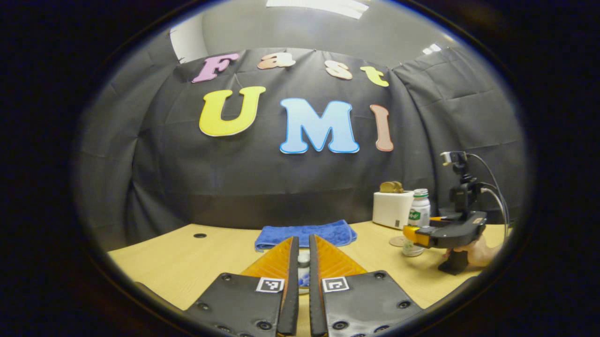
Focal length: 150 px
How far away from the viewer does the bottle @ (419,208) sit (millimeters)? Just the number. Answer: 254
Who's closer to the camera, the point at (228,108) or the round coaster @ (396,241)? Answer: round coaster @ (396,241)
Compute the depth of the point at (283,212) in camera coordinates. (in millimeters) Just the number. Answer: 602
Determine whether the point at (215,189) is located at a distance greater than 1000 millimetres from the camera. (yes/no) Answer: no
